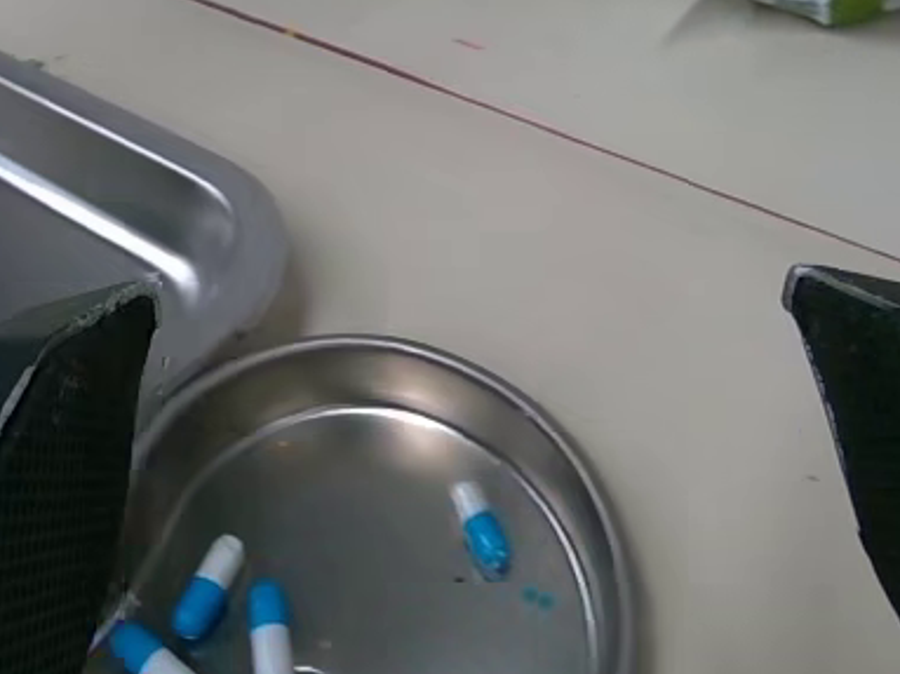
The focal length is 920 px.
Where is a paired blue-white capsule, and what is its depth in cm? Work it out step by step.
Pixel: (485, 536)
Edges: (458, 485), (502, 573)
Size in pixels = sqrt((502 - 458)**2 + (573 - 485)**2) = 98 px
Physical size ~ 2.1 cm
Distance = focal length * physical size / size in pixels = 920 * 2.1 / 98 = 19.7 cm
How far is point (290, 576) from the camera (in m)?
0.191
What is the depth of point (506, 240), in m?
0.260
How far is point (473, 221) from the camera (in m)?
0.267
